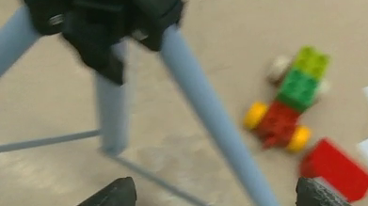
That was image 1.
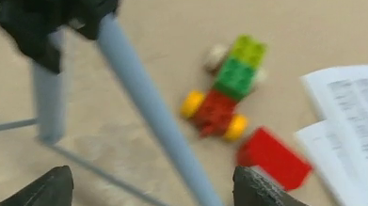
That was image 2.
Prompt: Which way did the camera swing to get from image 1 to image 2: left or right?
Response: right

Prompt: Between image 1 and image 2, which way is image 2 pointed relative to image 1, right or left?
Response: right

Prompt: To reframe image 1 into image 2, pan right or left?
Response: right

